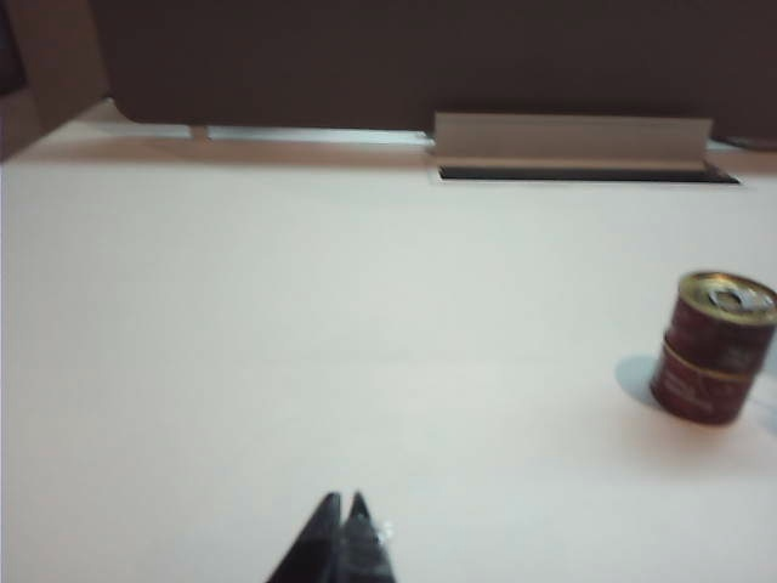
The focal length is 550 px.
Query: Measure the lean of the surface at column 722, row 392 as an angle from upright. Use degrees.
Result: 1°
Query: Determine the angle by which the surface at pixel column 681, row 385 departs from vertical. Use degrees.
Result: 2°
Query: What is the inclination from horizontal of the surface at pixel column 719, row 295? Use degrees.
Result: 3°
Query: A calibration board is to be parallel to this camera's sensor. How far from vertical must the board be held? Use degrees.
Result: 32°
